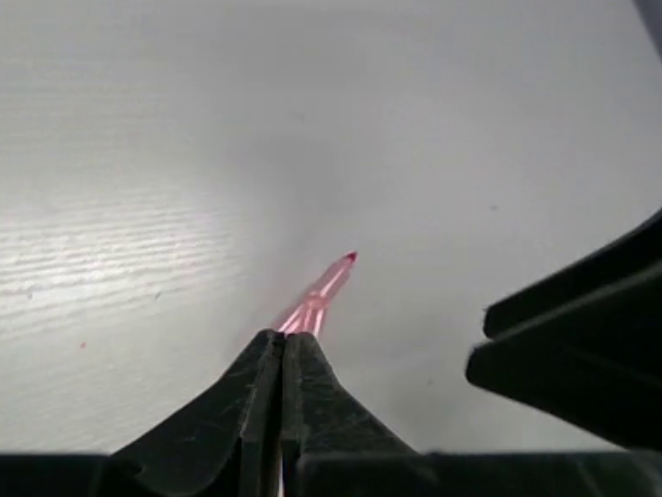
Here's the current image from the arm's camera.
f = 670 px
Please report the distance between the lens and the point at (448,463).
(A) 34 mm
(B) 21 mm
A
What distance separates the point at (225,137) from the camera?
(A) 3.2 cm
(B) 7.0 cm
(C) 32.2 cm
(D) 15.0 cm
C
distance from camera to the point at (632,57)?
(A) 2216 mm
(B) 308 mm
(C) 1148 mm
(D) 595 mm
D
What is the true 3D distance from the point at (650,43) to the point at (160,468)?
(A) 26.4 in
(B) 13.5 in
A
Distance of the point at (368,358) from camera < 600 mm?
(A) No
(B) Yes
B
